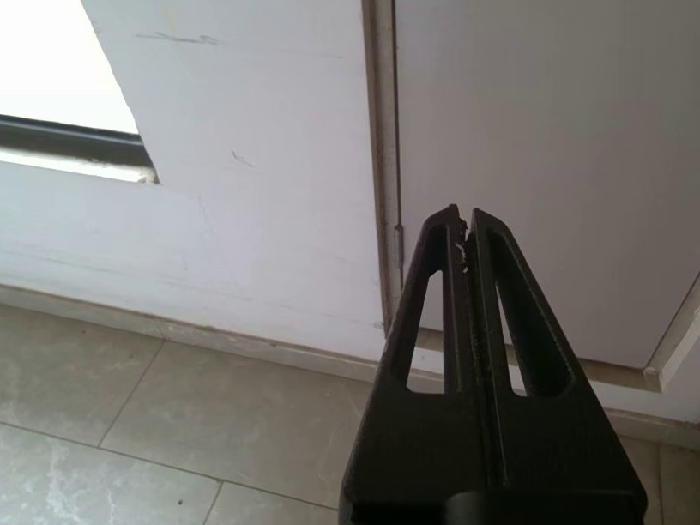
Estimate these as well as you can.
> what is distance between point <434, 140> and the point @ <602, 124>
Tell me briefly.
Close to 230 mm.
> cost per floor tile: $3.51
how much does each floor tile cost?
$3.51 per tile
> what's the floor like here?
it's covered in greyish-beige tiles with thin dark joints.
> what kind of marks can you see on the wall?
there are a few dark scuffs and thin scratches on it.
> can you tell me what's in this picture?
a black two-fingered gripper points toward a scuffed white wall with a framed flat panel, above a tiled floor, with part of a bright opening at the upper left.
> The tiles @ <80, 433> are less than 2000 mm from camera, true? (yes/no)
yes
